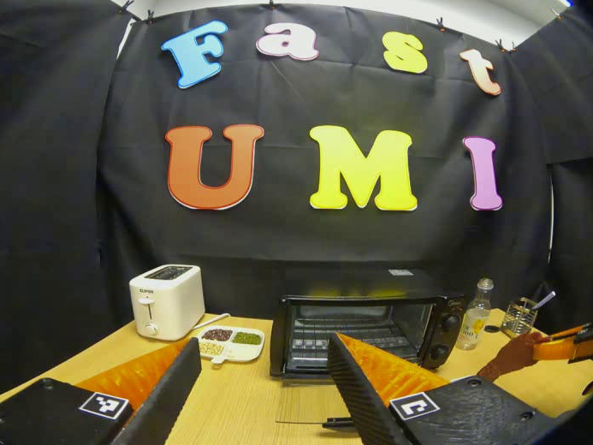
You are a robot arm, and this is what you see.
<question>Which lies at the greater depth: the door handle located at (313, 379) or the oven located at (367, 325)?</question>
<answer>the oven</answer>
<question>point (358, 300) vs the white toaster located at (165, 300), which is further away</question>
<answer>the white toaster located at (165, 300)</answer>
<question>Tell me the distance from the viewpoint to point (196, 147).</question>
<answer>77.0 centimetres</answer>
<question>Which lies at a shorter distance from the camera: point (68, 77) or point (502, 182)?</question>
<answer>point (68, 77)</answer>
<question>So how far away from us is point (326, 305) in this picture?</question>
<answer>39.9 centimetres</answer>
<question>Tell me the distance from the viewpoint to point (317, 180).</question>
<answer>79.6 centimetres</answer>
